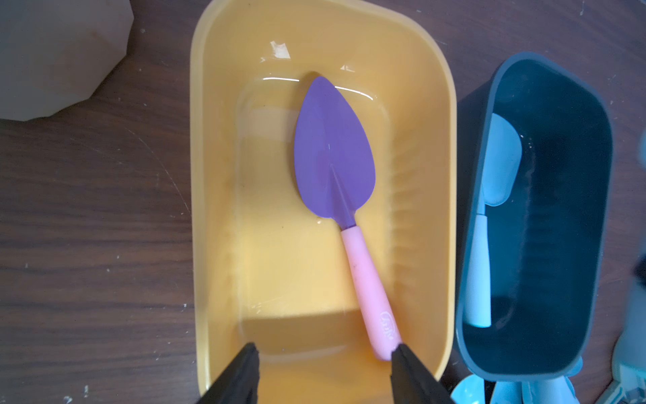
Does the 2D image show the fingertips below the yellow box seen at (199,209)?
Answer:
yes
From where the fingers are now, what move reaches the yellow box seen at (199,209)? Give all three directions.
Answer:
left: 62mm, up: 37mm and forward: 41mm
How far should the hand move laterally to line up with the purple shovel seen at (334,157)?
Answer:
right: 10mm
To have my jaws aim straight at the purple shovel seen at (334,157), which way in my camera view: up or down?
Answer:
up
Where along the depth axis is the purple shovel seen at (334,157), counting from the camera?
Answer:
188mm
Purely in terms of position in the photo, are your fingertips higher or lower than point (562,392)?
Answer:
higher
